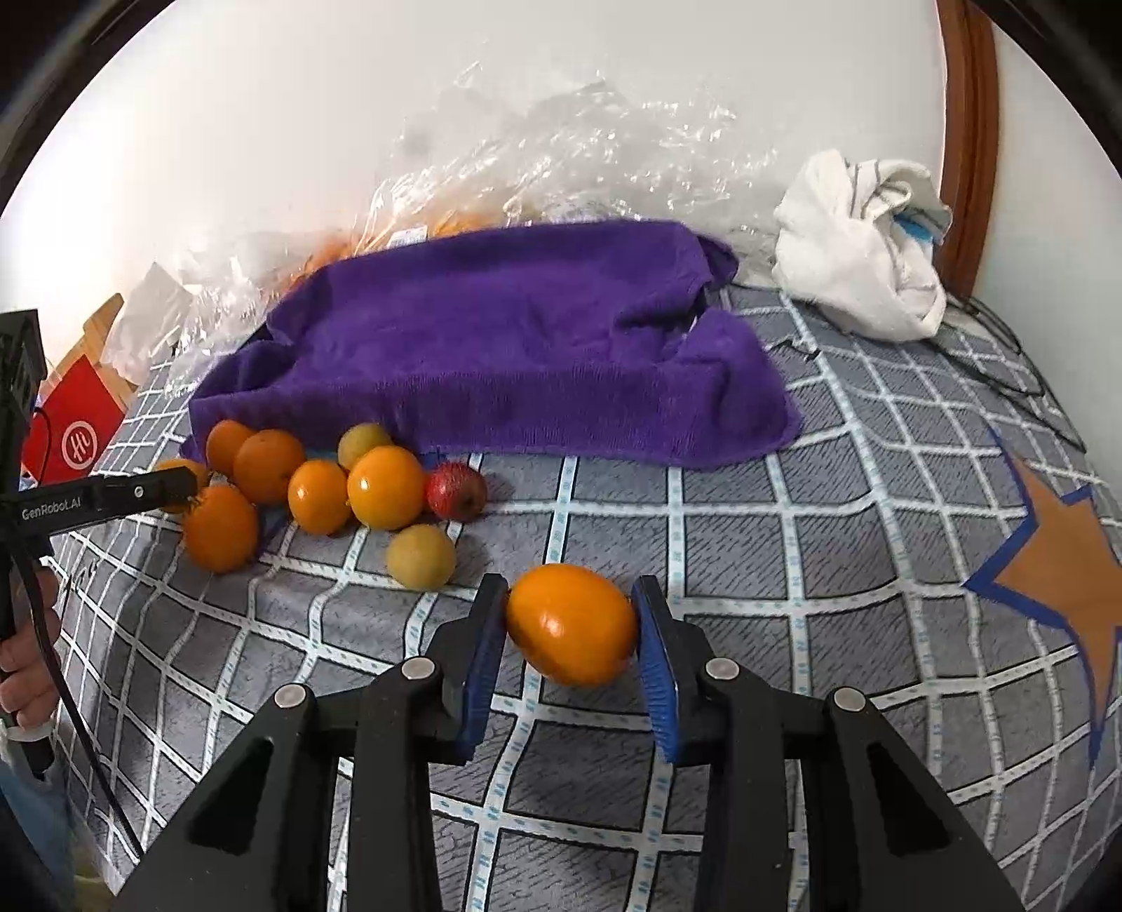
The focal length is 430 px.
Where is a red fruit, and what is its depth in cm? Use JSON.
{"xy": [454, 489], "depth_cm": 15.9}
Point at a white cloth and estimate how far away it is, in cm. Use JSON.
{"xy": [843, 251], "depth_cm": 19.9}
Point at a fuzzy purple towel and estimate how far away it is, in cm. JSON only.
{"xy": [547, 337], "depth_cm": 24.0}
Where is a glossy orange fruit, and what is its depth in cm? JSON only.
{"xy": [317, 489], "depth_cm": 15.9}
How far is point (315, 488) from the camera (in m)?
0.159
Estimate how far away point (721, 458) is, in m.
0.168
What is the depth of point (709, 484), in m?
0.165
